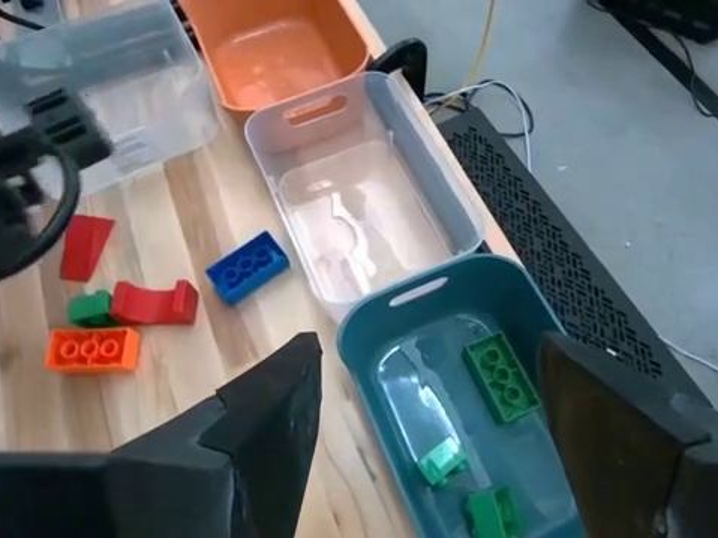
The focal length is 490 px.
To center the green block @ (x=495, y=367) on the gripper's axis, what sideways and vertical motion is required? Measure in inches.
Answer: To line the gripper up with the green block @ (x=495, y=367) in its own frame, it should move 3.2 inches right and 5.9 inches down.
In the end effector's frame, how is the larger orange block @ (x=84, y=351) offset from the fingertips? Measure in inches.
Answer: The TCP reaches the larger orange block @ (x=84, y=351) after a tool-frame translation of 9.8 inches left, 5.5 inches down and 9.7 inches forward.
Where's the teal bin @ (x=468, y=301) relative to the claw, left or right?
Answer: Hmm, right.
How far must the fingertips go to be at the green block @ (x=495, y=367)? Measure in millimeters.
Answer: The fingertips are 291 millimeters from the green block @ (x=495, y=367).
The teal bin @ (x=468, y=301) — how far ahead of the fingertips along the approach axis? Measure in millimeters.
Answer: Roughly 271 millimeters.
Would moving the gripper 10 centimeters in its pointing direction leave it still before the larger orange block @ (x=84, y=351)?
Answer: Yes
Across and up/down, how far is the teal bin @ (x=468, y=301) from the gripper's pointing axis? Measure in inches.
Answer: To center the teal bin @ (x=468, y=301) on the tool axis, the gripper moves 2.5 inches right and 4.3 inches down.
